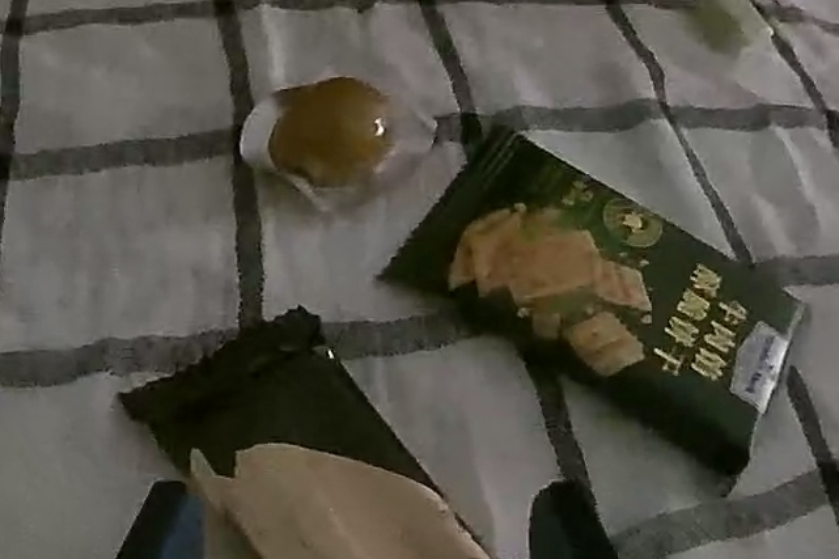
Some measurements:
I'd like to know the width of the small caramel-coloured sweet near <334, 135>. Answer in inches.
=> Looks like 1.1 inches.
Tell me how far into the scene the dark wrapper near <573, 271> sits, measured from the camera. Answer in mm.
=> 163 millimetres from the camera.
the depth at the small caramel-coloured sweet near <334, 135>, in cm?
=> About 17.6 centimetres.
